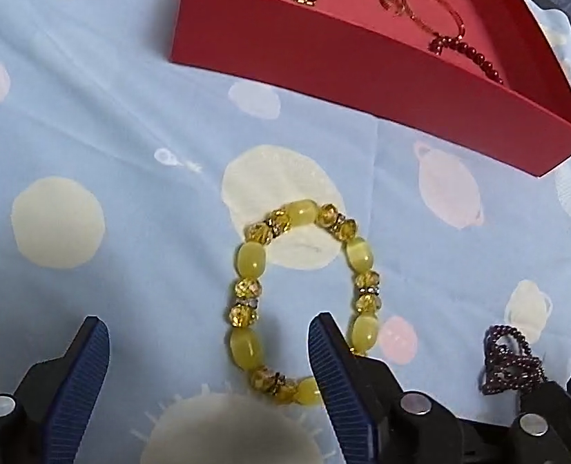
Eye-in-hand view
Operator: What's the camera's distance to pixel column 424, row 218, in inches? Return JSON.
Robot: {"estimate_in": 7.6}
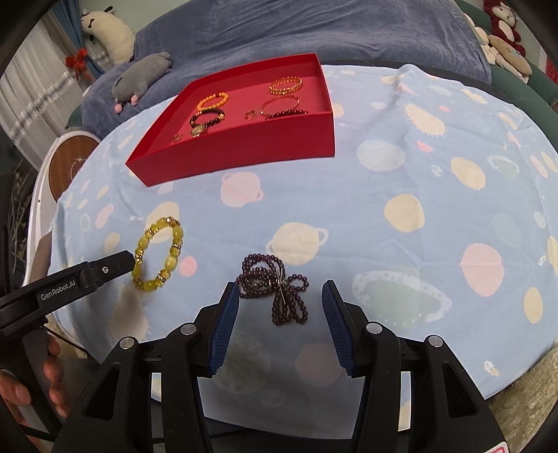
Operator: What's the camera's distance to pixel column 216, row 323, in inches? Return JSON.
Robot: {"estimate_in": 3.3}
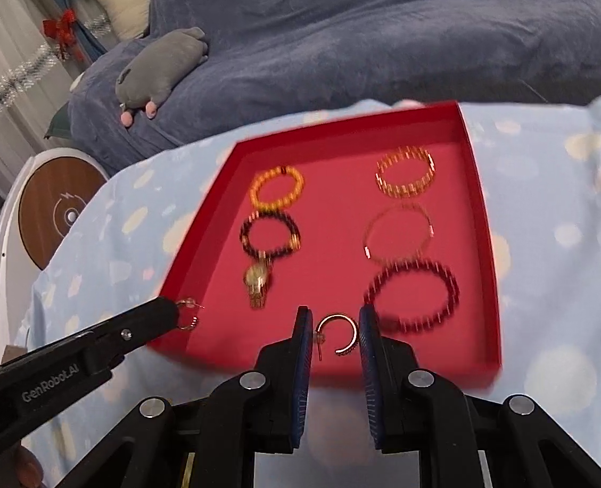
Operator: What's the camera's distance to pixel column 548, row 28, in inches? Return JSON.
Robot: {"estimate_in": 20.1}
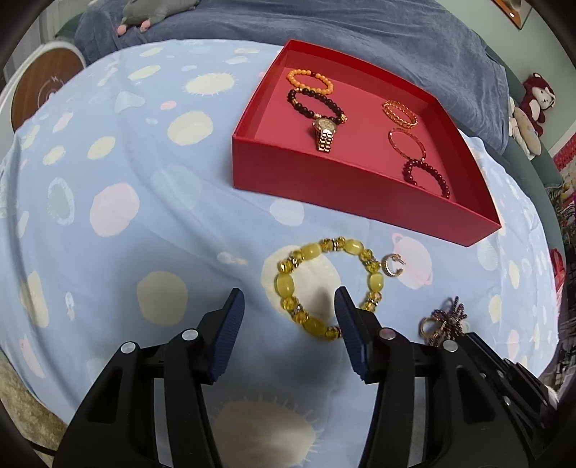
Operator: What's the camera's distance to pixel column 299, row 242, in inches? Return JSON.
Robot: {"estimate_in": 5.7}
